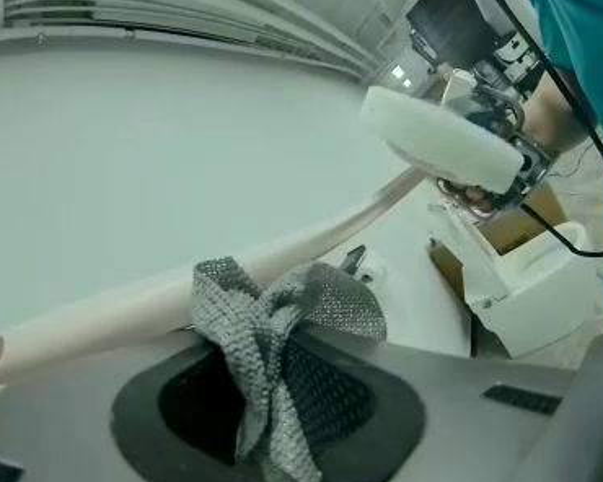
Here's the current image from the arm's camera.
Question: Less than 200 cm from the camera: is that where pixel (408, 253) is? Return JSON.
Answer: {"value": true}

Question: Estimate the camera's range to pixel (341, 82). Measure in cm. No need to be exact. Return JSON.
Answer: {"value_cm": 276}

Question: Which of pixel (404, 319) and pixel (49, 262) is at the front, depth-wise? Return JSON.
Answer: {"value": "pixel (49, 262)"}

Question: Under 200 cm from the camera, pixel (237, 134)? Return JSON.
Answer: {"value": true}

